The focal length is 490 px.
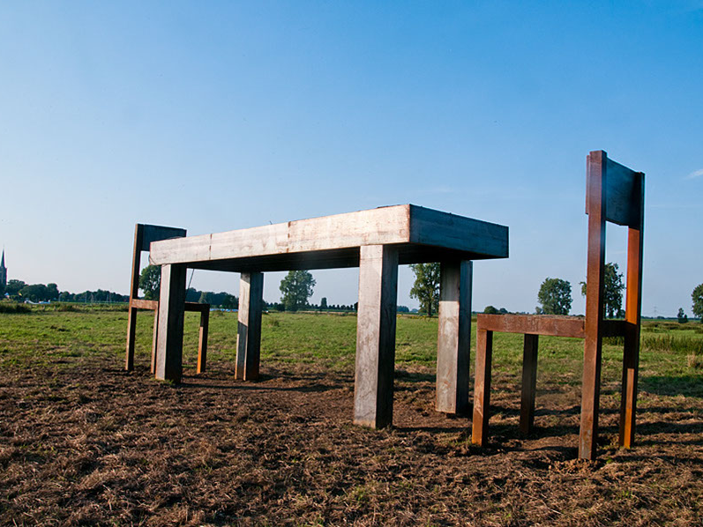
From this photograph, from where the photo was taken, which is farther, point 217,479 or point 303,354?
point 303,354

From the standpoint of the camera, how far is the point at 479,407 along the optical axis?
5.91 meters

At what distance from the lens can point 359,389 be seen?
658 centimetres

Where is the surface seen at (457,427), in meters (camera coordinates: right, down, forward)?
(1.48, 2.30, 6.96)

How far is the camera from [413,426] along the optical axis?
692 cm

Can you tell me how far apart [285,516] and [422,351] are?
639 inches

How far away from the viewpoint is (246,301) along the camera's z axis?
11.3 metres

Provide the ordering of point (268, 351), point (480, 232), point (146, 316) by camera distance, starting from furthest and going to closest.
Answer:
point (146, 316)
point (268, 351)
point (480, 232)

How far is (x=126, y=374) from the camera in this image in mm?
10937

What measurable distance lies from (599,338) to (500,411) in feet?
11.8

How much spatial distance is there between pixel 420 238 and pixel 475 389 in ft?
6.38

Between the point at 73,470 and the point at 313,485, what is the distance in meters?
2.22

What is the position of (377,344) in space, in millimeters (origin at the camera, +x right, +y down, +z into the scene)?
(335, 1037, 6339)

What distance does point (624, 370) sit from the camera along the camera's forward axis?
5.99 metres

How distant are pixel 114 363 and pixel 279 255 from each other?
24.4 feet

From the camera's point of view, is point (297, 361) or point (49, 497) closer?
point (49, 497)

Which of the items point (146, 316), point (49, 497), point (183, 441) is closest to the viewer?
point (49, 497)

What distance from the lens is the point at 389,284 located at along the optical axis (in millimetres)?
6407

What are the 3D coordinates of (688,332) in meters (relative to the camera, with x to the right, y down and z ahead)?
(24.86, 5.13, 37.32)

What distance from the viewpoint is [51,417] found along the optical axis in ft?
21.1

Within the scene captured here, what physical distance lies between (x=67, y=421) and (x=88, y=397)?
5.59 feet

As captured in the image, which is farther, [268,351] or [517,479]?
[268,351]

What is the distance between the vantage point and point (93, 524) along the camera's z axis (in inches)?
136
